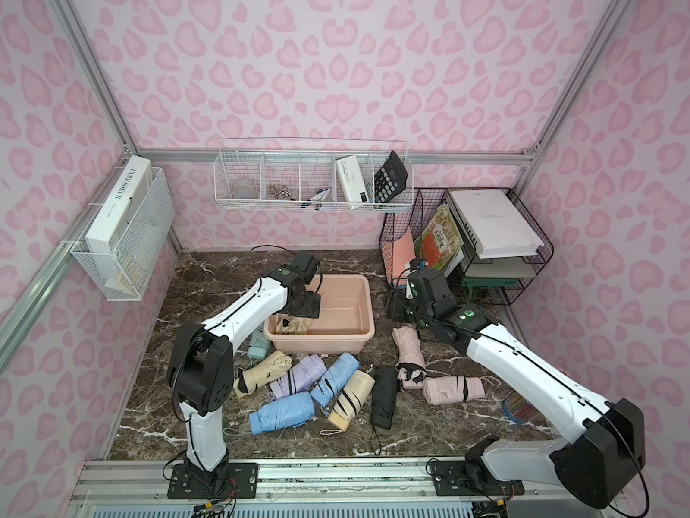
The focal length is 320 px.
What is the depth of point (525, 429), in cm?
82.1
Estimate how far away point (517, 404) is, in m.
0.793
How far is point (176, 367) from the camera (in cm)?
51.2
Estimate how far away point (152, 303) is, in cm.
110.6
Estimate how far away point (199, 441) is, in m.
0.581
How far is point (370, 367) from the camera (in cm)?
93.1
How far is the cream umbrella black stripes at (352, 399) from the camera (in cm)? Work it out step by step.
Endpoints: (336, 427), (368, 371)
Actual span: about 16.2 cm
Span in the image = sqrt((368 - 336)^2 + (427 - 371)^2) = 64 px
Distance from the camera = focal length * actual span / span in the image = 320 * 16.2 / 64 = 81.0 cm
